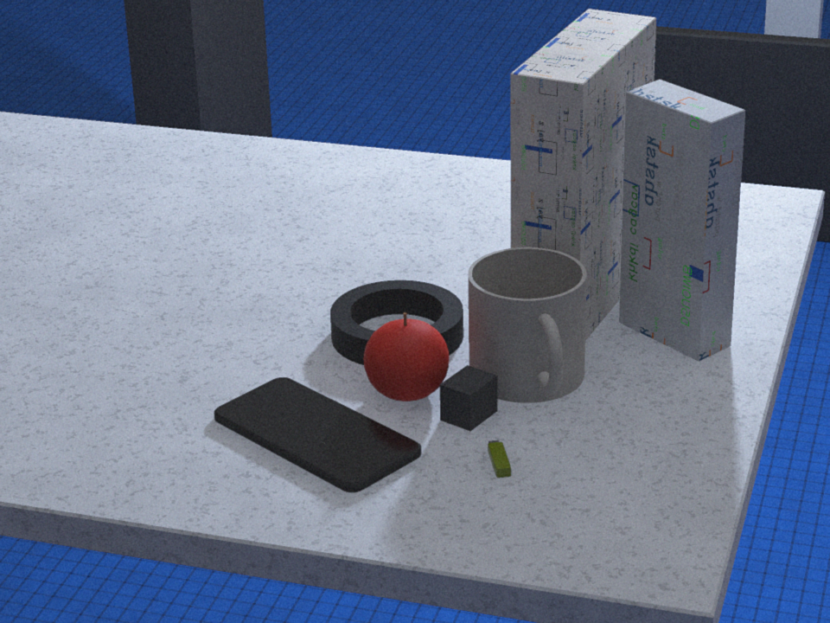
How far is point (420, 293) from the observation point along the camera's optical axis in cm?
155.3

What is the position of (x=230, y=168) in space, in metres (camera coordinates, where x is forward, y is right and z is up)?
(1.847, -0.181, 0.140)

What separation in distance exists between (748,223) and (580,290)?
13.63 inches

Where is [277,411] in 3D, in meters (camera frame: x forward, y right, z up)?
(1.418, -0.103, -0.075)

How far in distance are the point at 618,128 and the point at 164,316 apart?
16.07 inches

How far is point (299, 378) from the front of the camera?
1.48 m

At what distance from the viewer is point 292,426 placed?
1399mm

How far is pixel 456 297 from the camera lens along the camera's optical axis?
5.057 ft

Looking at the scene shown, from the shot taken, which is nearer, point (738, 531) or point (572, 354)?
point (738, 531)

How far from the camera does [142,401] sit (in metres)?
1.45

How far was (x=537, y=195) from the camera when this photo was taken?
1461 mm

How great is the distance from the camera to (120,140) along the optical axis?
1.92 meters

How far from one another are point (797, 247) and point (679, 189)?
26.2 centimetres

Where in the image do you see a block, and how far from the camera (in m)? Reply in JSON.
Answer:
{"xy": [469, 398], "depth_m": 1.389}

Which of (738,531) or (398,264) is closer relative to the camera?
(738,531)

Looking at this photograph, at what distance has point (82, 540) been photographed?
1325 millimetres

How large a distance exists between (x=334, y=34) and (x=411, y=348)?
341.4cm
